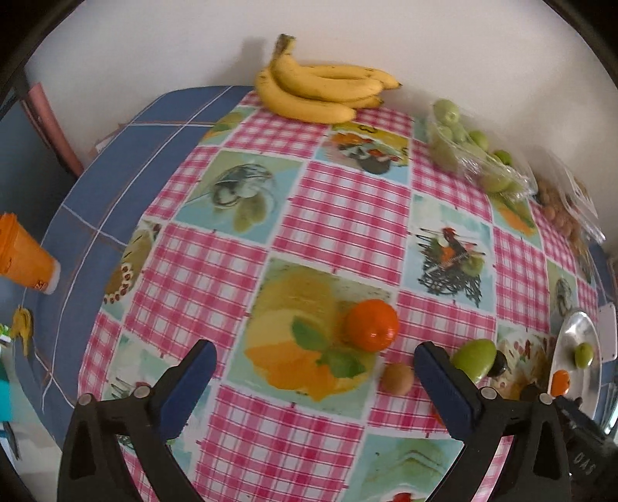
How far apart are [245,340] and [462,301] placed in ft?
0.689

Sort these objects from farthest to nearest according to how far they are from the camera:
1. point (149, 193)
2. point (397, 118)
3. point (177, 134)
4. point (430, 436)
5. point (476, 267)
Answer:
point (397, 118), point (177, 134), point (149, 193), point (476, 267), point (430, 436)

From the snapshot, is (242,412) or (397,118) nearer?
(242,412)

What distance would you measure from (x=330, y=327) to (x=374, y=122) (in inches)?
12.32

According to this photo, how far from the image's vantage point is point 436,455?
0.147 m

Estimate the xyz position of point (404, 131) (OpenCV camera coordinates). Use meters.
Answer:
(0.144, -0.222, 0.308)

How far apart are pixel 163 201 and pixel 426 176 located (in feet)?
1.084

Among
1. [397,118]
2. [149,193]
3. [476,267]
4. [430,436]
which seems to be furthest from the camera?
[397,118]

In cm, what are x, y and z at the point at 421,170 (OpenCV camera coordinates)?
(14.1, -13.2, 26.8)

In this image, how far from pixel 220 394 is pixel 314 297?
117mm

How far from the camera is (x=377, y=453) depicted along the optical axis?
0.152 metres

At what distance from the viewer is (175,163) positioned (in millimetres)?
263

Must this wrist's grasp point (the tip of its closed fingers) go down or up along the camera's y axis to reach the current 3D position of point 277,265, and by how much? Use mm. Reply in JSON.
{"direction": "up", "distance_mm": 41}

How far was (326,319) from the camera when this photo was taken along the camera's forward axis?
0.196 meters

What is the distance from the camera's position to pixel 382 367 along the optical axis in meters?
0.182

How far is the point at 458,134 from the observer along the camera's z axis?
27.4 cm

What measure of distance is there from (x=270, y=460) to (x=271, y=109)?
0.424m

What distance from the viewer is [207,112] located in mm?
316

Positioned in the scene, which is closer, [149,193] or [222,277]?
[222,277]

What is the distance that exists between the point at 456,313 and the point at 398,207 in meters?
0.128

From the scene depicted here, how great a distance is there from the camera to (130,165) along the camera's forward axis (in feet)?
0.877

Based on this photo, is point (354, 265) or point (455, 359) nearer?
point (455, 359)

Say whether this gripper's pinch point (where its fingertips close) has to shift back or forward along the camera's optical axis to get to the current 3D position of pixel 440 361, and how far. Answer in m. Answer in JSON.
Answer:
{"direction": "back", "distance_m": 0.045}

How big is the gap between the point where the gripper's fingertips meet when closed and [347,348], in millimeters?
70

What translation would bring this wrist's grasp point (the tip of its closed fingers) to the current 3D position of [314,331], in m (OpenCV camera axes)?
(0.001, 0.014, 0.062)

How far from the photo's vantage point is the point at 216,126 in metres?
0.294

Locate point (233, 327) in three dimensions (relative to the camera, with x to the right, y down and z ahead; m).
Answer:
(-0.068, 0.047, 0.190)
